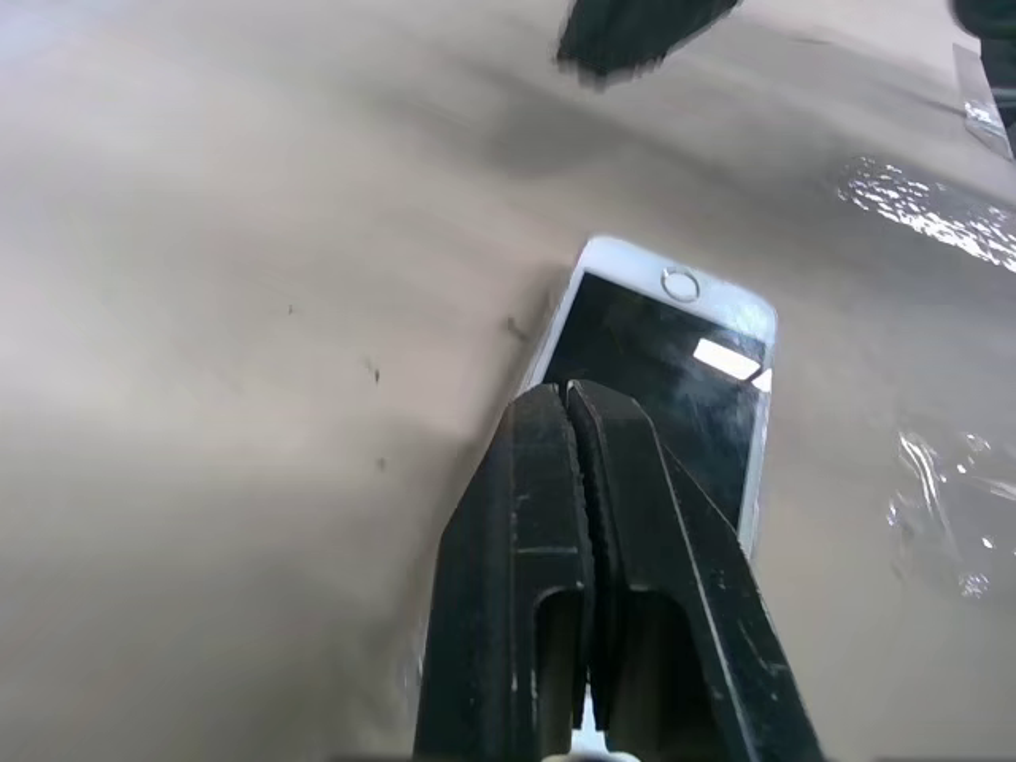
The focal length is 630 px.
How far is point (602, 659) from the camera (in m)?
0.062
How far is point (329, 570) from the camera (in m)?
0.116
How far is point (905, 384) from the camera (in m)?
0.177
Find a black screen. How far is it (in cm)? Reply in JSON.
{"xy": [665, 340], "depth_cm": 14.7}
